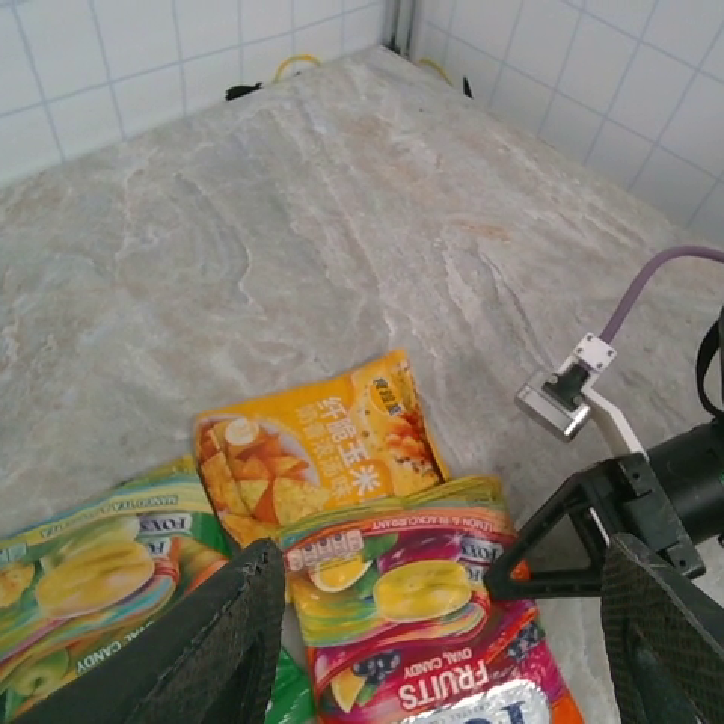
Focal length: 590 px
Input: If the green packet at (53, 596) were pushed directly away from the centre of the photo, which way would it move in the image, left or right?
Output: left
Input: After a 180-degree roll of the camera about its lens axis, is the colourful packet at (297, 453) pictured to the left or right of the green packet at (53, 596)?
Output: left
